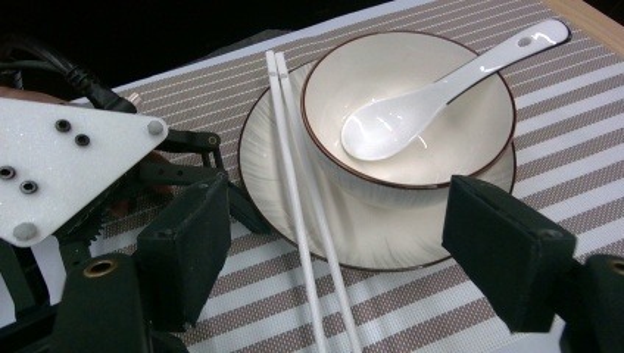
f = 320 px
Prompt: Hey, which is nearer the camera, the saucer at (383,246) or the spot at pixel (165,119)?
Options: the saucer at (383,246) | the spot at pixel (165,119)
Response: the saucer at (383,246)

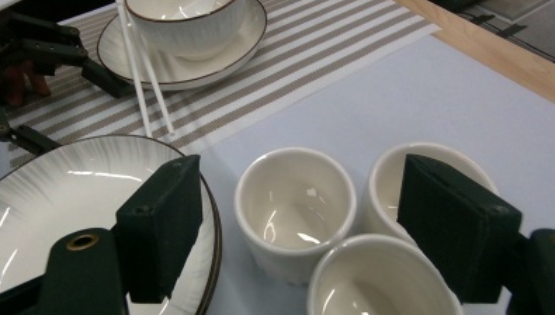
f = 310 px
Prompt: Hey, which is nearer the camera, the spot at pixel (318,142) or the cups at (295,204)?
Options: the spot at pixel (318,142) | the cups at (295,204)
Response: the cups at (295,204)

